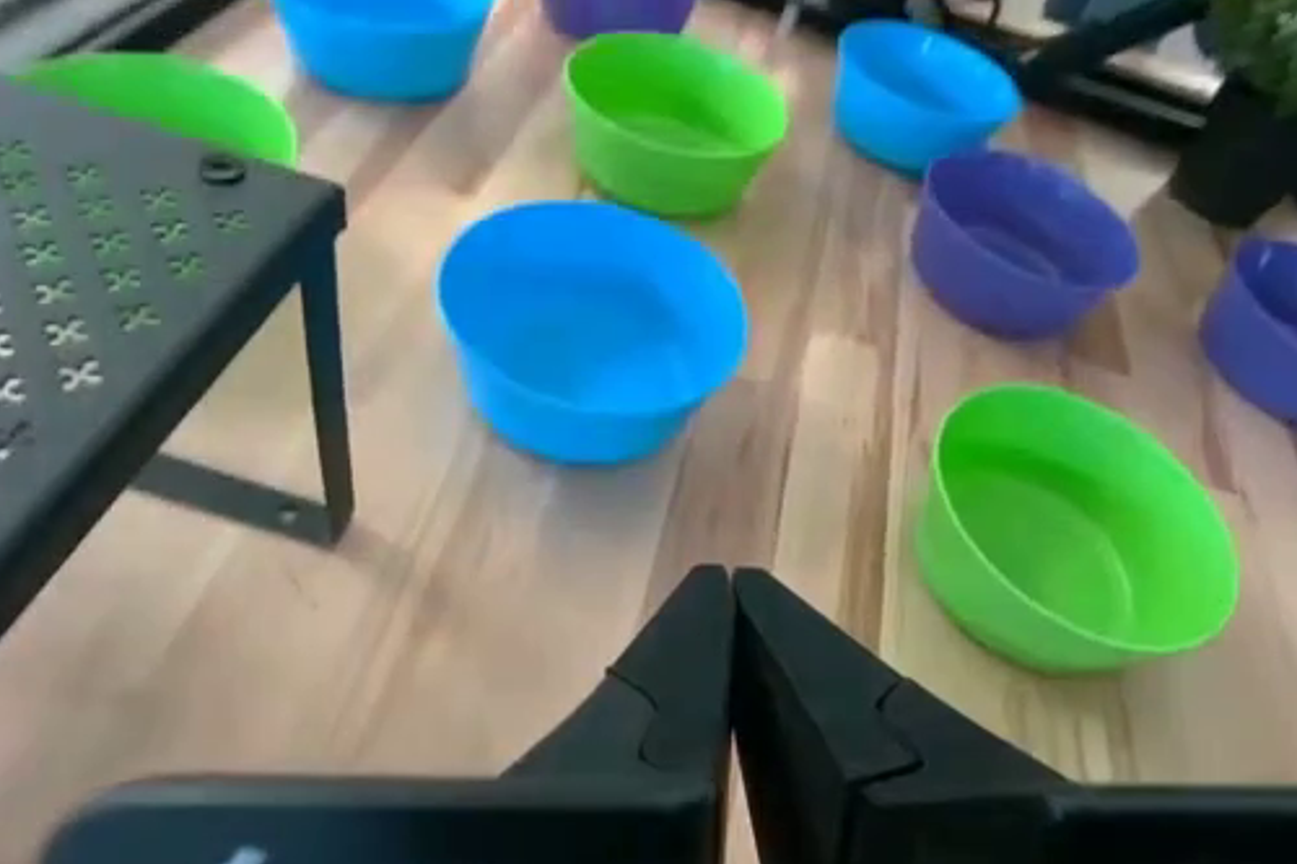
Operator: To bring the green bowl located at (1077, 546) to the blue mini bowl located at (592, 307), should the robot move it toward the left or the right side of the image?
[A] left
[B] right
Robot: A
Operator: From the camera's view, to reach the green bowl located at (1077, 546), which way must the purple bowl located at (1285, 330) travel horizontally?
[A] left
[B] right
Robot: A
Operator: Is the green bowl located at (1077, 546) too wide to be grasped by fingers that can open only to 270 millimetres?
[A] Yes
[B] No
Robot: B
